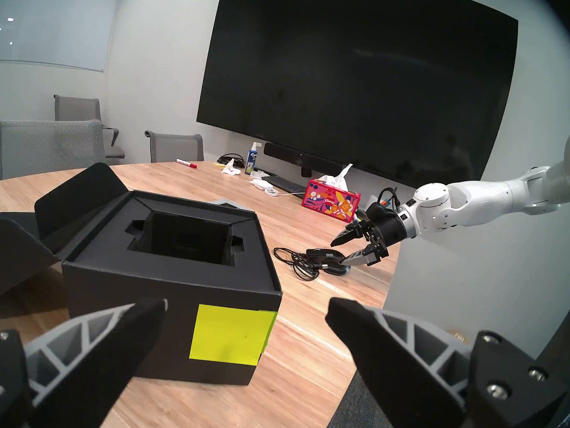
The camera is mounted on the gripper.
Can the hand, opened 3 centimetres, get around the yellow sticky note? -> No.
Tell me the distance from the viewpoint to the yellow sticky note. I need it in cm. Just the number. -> 26.1
